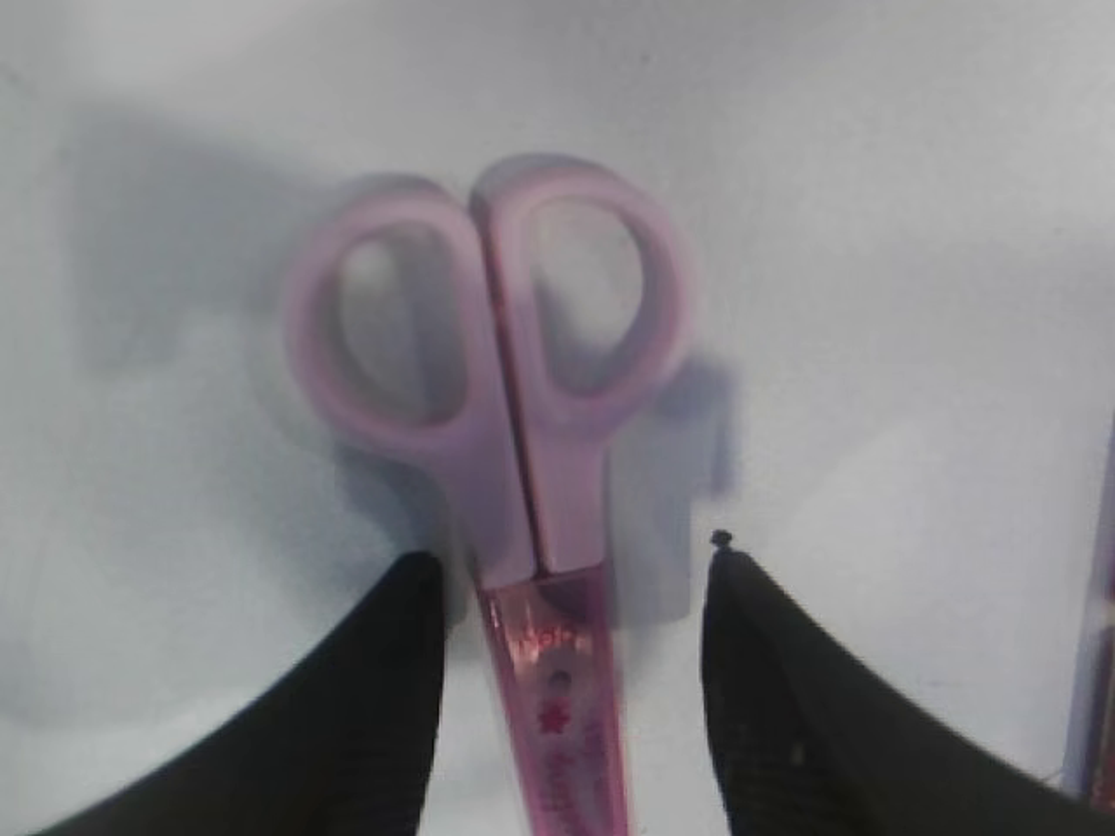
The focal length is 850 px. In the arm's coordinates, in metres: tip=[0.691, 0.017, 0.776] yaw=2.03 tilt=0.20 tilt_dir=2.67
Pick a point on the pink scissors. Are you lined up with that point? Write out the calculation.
Pink scissors: pixel (516, 462)
Where the gripper would land: (570, 603)
Gap right in the image ≈ -0.007 m
Gap up in the image ≈ 0.021 m
Image right, in the arm's axes = (cos(yaw), sin(yaw)) = (cos(2.03), sin(2.03)) = (-0.443, 0.896)
Image up, in the arm's axes = (-sin(yaw), cos(yaw)) = (-0.896, -0.443)
Move = gap right × image right + gap up × image up = -0.007 × (-0.443, 0.896) + 0.021 × (-0.896, -0.443) = (-0.016, -0.016) m
Goal = tip + move = (0.691, 0.017) + (-0.016, -0.016) = (0.675, 0.001) m
Distance to move = √((-0.016)² + (-0.016)²) = 0.023 m
Lined up (within 0.02 m)? 0.023 ≥ 0.02, so no
